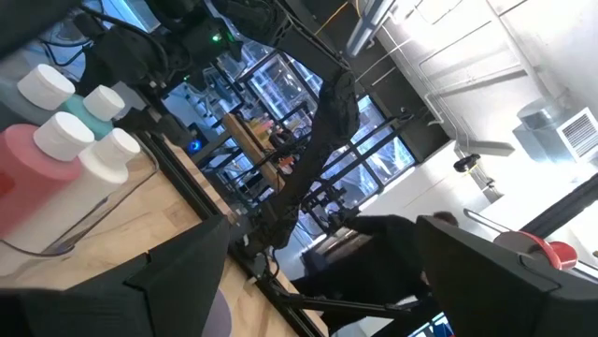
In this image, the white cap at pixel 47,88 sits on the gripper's left.
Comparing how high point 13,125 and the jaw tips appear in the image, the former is higher.
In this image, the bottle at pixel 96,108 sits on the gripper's left.
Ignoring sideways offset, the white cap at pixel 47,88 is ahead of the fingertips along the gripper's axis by 13.1 cm.
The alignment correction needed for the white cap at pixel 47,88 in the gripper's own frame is 19.7 cm left and 3.8 cm up.
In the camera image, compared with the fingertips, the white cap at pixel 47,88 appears higher.
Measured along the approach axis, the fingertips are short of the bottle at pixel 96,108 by 18.2 cm.
